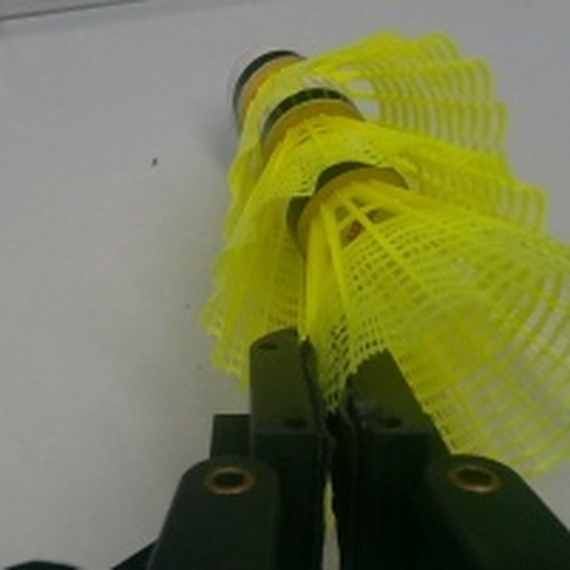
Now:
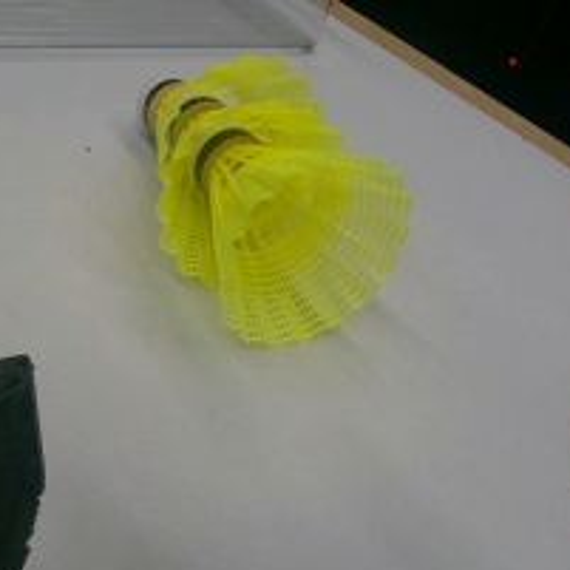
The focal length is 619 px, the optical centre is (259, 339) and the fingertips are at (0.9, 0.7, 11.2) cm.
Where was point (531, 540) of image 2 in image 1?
out of view
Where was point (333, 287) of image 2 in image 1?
[504, 422]
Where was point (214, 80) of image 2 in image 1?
[341, 60]
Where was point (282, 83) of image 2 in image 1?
[445, 71]
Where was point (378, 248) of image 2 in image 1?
out of view
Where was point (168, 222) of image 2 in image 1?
[236, 307]
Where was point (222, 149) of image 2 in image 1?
[333, 188]
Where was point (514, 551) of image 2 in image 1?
out of view
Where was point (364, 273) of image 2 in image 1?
[565, 414]
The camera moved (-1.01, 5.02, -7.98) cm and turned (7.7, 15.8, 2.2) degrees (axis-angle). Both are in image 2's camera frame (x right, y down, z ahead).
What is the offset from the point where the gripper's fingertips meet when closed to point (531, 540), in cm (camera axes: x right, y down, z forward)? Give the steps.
In image 1: out of view, so can't triangulate
Depth by eye ≈ 17.0 cm
Right of the camera = (x - centre x) · depth / focal length = (531 - 259) · 17.0 / 619 = 7.5 cm
Down from the camera = (y - centre y) · depth / focal length = (540 - 339) · 17.0 / 619 = 5.5 cm
Offset = (right, down, depth) - fingertips = (7.5, 5.5, 17.0) - (0.9, 0.7, 11.2) = (6.6, 4.8, 5.8) cm
If I closed now, would that point be between the fingertips? no
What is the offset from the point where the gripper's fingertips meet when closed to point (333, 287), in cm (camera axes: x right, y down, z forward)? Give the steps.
In image 1: (504, 422)
Lens distortion: small
With the camera's turn undone = (504, 422) rotated by (-7.7, -15.8, -2.2) degrees = (330, 495)
Shift in y = 495 - 287 = 208 px
Pixels from centre = 495 - 339 = 156 px
Depth = (focal length · move down - pixels from centre · move ahead) / shift = (619 · 5.02 - 156 · (-7.98)) / 208 = (3107.38 - (-1244.88)) / 208 = 4352.26 / 208 = 20.9 cm
Right of the camera = (x - centre x) · depth / focal length = (333 - 259) · 20.9 / 619 = 2.5 cm
Down from the camera = (y - centre y) · depth / focal length = (287 - 339) · 20.9 / 619 = -1.8 cm
Offset = (right, down, depth) - fingertips = (2.5, -1.8, 20.9) - (0.9, 0.7, 11.2) = (1.6, -2.5, 9.7) cm
If I closed now, would that point be between the fingertips? no
